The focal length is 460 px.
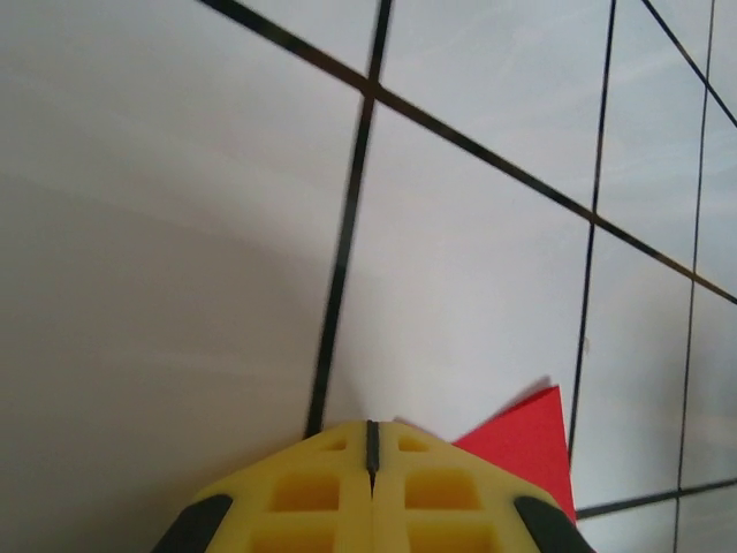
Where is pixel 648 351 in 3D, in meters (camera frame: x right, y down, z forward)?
(0.116, 0.030, 0.185)

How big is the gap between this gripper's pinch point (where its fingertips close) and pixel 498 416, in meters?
0.047

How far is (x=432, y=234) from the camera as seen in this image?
110mm

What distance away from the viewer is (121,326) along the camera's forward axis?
7.0 centimetres

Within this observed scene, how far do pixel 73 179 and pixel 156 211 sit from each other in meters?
0.012

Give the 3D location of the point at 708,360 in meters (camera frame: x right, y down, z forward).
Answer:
(0.174, 0.041, 0.230)

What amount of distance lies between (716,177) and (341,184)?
24.1cm

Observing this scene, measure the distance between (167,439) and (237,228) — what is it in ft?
0.121

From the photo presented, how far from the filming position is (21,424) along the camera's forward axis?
0.204 feet

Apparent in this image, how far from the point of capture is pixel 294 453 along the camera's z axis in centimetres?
7.7

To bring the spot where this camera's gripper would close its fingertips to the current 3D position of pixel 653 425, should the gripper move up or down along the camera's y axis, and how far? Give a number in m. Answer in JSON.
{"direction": "down", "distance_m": 0.027}

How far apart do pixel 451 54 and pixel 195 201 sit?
0.253 feet

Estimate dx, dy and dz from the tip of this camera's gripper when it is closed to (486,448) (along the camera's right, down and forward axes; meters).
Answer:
(0.031, 0.011, 0.027)

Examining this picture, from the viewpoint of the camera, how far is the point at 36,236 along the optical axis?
0.063 meters

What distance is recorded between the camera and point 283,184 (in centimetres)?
8.6

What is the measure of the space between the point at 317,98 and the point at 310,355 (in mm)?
51

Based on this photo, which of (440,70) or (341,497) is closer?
(341,497)

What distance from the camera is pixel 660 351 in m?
0.193

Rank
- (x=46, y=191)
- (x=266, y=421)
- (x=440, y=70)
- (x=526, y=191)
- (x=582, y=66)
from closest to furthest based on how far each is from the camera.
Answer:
(x=46, y=191) < (x=266, y=421) < (x=440, y=70) < (x=526, y=191) < (x=582, y=66)

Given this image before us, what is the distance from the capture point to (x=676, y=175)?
0.669ft

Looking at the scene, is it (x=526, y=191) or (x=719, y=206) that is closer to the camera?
(x=526, y=191)

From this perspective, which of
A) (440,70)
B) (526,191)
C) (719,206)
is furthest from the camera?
(719,206)

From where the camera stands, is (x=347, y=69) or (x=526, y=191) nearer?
(x=347, y=69)

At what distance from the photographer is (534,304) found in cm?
13.6

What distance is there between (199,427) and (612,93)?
176 millimetres

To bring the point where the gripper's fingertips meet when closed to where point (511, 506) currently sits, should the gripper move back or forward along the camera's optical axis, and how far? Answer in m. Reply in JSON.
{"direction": "back", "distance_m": 0.032}

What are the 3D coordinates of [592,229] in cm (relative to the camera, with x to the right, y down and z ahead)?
(7.9, -1.7, 15.8)
